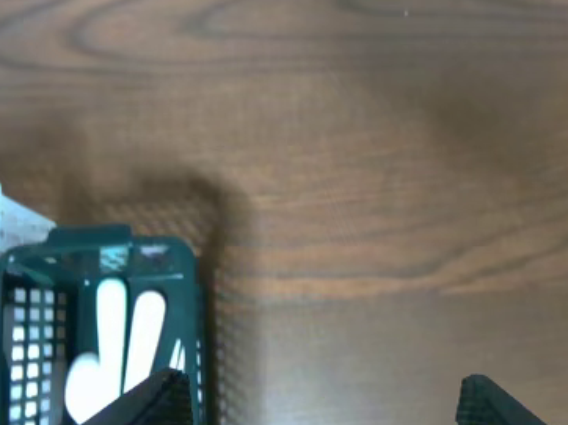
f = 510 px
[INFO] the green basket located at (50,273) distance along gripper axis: 23.3 centimeters
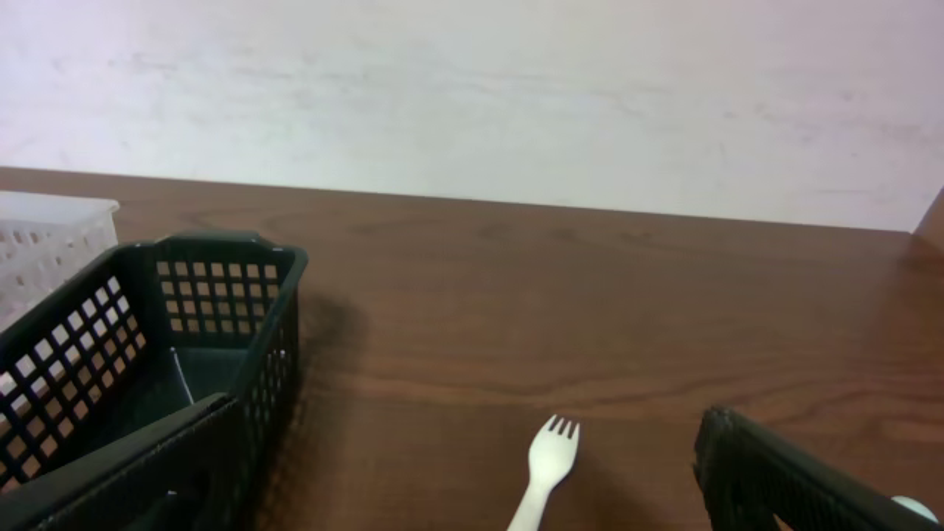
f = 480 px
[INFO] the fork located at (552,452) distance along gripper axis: 14.4 centimeters
